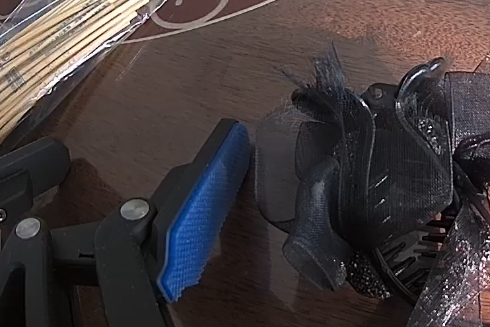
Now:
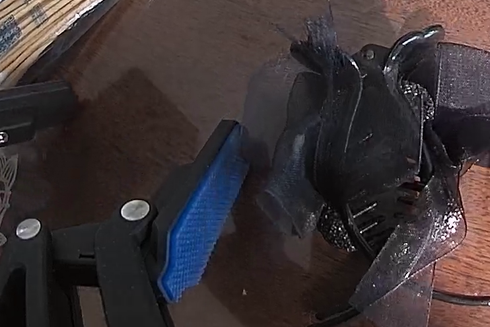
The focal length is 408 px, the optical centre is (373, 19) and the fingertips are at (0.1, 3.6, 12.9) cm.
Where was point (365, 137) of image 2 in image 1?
[384, 178]
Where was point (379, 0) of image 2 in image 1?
[371, 44]
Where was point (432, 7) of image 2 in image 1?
[425, 45]
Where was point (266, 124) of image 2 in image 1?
[277, 176]
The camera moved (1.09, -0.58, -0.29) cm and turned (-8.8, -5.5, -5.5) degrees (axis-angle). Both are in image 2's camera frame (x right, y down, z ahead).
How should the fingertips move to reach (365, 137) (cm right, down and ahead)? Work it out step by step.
Match in image 1: (384, 178)
Lens distortion: small
With the camera's turn undone = (384, 178) rotated by (8.8, 5.5, 5.5) degrees = (410, 112)
Shift in x = 410 - 365 = 45 px
Pixels from centre = 410 - 373 = 37 px
Depth = (focal length · move right - pixels from centre · move ahead) / shift = (408 · 1.09 - 37 · (-0.29)) / 45 = (444.72 - (-10.73)) / 45 = 455.45 / 45 = 10.1 cm
Right of the camera = (x - centre x) · depth / focal length = (365 - 373) · 10.1 / 408 = -0.2 cm
Down from the camera = (y - centre y) · depth / focal length = (137 - 19) · 10.1 / 408 = 2.9 cm
From the fingertips = (right, down, depth) - fingertips = (-0.2, 2.9, 10.1) - (0.1, 3.6, 12.9) = (-0.3, -0.7, -2.8) cm
Between the fingers? maybe
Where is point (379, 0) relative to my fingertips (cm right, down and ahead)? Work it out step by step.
Match in image 1: (371, 44)
Lens distortion: small
With the camera's turn undone = (371, 44) rotated by (8.8, 5.5, 5.5) degrees = (411, -17)
Shift in x = 411 - 379 = 32 px
Pixels from centre = 411 - 373 = 38 px
Depth = (focal length · move right - pixels from centre · move ahead) / shift = (408 · 1.09 - 38 · (-0.29)) / 32 = (444.72 - (-11.02)) / 32 = 455.74 / 32 = 14.2 cm
Right of the camera = (x - centre x) · depth / focal length = (379 - 373) · 14.2 / 408 = 0.2 cm
Down from the camera = (y - centre y) · depth / focal length = (0 - 19) · 14.2 / 408 = -0.7 cm
From the fingertips = (right, down, depth) - fingertips = (0.2, -0.7, 14.2) - (0.1, 3.6, 12.9) = (0.1, -4.3, 1.3) cm
Between the fingers? no
